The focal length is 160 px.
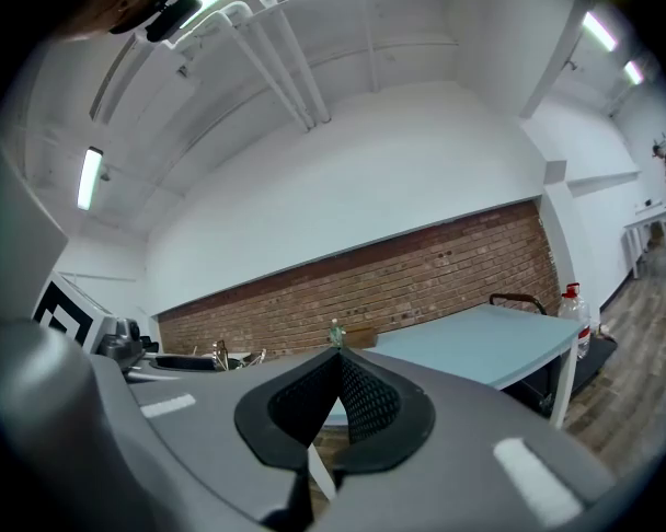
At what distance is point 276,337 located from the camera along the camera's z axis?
4.430ft

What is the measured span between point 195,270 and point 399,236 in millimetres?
2142

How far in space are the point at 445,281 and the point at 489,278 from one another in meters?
0.358

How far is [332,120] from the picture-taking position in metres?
1.300

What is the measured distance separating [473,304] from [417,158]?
116.5 cm

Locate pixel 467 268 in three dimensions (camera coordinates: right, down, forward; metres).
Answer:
(0.964, 0.017, 0.987)

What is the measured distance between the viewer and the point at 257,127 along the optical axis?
1.473m

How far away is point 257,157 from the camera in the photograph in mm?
1506

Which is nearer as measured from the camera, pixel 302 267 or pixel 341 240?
pixel 341 240

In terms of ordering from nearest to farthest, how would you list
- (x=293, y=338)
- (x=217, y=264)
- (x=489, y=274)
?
(x=489, y=274) → (x=293, y=338) → (x=217, y=264)

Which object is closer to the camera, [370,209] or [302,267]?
[370,209]

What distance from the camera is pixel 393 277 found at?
1139mm

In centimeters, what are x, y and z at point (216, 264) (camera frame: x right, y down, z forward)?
(-118.8, -1.9, 149.5)

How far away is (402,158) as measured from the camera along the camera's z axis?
42.19 inches

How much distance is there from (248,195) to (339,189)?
0.929 metres

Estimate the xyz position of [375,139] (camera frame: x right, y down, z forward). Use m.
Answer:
(0.341, -1.052, 1.152)

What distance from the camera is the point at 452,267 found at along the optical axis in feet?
3.351

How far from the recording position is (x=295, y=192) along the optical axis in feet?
4.261

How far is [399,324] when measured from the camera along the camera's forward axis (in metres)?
1.088

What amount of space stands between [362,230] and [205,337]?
7.055 ft

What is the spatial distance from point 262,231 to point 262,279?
17.12 inches

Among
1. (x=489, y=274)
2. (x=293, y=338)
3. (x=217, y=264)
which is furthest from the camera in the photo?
(x=217, y=264)
